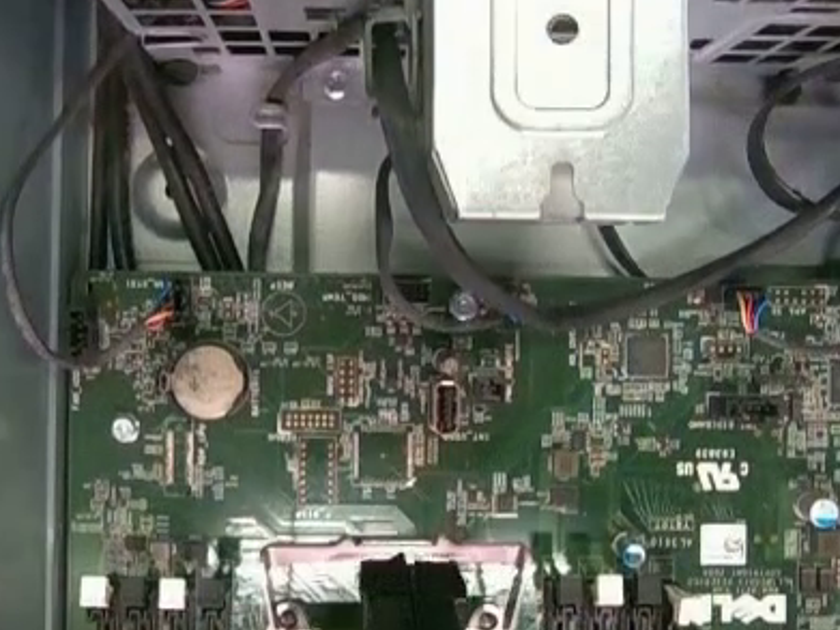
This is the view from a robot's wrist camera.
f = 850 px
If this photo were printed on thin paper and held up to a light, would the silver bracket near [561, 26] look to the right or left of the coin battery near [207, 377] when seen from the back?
Left.

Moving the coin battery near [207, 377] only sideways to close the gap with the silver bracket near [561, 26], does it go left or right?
Right.

